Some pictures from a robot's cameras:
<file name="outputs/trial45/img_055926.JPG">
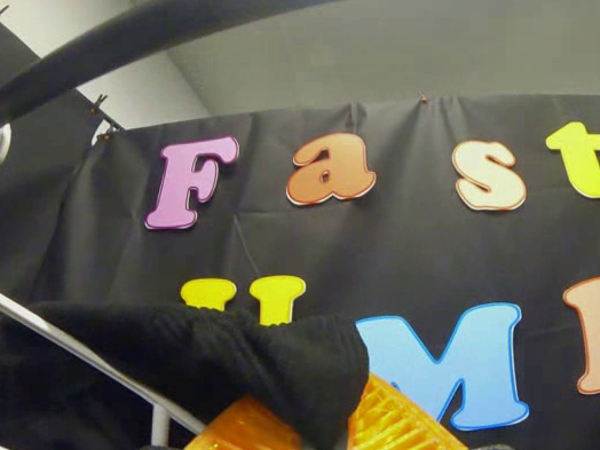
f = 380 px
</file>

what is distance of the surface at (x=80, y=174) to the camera 43.3 in
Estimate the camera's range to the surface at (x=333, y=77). 94.0 in
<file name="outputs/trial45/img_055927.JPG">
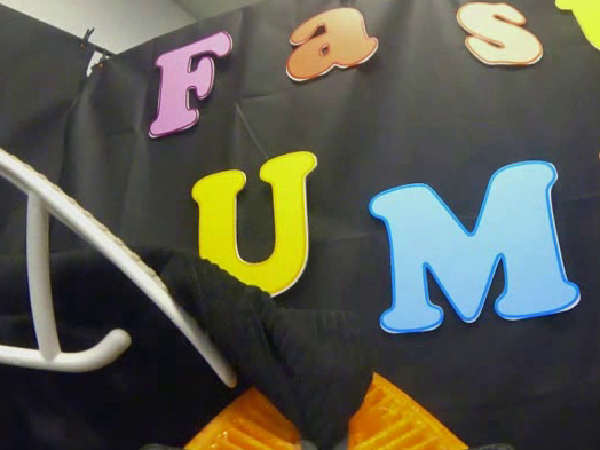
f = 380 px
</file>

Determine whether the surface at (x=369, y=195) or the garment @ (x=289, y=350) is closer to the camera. the garment @ (x=289, y=350)
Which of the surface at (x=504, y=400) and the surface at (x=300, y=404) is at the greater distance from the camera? the surface at (x=504, y=400)
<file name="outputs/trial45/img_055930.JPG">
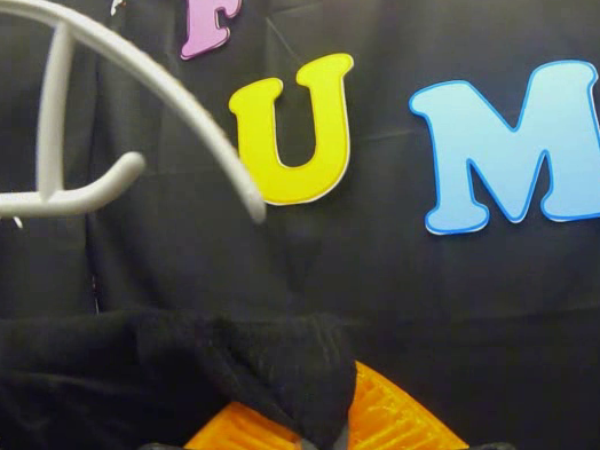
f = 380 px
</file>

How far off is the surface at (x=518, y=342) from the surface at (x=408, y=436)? 22.1 in
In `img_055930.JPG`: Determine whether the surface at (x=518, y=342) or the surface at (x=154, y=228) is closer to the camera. the surface at (x=518, y=342)
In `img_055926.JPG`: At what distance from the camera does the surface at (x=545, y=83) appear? 79.3 in
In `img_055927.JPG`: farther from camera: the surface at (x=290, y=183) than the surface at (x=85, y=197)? no
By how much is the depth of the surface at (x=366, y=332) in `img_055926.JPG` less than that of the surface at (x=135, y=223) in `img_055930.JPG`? 8.9 in
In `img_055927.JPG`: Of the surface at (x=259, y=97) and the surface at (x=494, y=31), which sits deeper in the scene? the surface at (x=259, y=97)
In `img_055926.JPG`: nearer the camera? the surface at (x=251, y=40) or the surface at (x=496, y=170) the surface at (x=496, y=170)
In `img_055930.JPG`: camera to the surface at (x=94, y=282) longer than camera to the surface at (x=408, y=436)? yes
